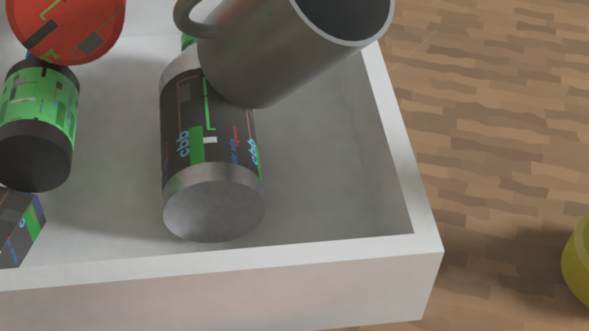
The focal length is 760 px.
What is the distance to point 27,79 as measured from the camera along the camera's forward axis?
49.1 centimetres

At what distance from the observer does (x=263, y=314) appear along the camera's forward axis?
44.3cm

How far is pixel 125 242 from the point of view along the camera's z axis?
49.9cm

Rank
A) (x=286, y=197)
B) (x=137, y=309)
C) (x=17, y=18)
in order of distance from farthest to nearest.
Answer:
1. (x=286, y=197)
2. (x=17, y=18)
3. (x=137, y=309)

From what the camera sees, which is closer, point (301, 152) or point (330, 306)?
point (330, 306)

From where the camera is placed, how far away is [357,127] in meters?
0.558

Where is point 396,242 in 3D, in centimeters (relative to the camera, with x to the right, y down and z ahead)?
(5.7, 4.3, 42.1)

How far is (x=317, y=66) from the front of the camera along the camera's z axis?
0.445 m

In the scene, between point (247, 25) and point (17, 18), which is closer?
point (247, 25)

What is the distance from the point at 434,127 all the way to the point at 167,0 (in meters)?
0.237

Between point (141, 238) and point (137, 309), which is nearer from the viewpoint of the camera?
point (137, 309)

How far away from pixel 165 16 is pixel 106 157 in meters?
0.144

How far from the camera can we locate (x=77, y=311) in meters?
0.413

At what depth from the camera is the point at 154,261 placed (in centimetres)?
40.5

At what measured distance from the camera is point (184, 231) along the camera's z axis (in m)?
0.487

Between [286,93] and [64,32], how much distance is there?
14.9cm

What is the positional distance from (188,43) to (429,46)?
21.1 cm

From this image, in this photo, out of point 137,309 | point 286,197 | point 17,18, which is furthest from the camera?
point 286,197

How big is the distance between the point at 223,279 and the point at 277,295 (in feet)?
0.121

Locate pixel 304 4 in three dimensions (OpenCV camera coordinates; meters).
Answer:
(0.006, -0.108, 0.508)

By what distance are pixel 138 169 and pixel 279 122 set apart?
4.41 inches

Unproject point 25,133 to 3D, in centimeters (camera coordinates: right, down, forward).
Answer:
(-16.1, -1.9, 45.4)

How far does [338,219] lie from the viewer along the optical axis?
0.519 meters
